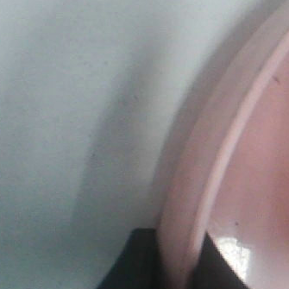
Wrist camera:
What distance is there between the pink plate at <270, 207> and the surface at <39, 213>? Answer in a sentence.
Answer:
The actual distance between the pink plate at <270, 207> and the surface at <39, 213> is close to 7 cm.
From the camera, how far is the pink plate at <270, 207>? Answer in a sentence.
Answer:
In camera coordinates, the pink plate at <270, 207> has a depth of 13 cm.
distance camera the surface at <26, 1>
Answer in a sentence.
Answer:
Measured from the camera, the surface at <26, 1> is 10 cm away.
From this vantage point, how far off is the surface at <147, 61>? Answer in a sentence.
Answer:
The distance between the lens and the surface at <147, 61> is 12 cm.
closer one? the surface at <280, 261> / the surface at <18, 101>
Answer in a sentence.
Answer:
Comparing the surface at <280, 261> with the surface at <18, 101>, the nearer to the camera is the surface at <18, 101>.
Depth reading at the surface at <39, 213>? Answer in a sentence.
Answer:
In this image, the depth of the surface at <39, 213> is roughly 11 cm.
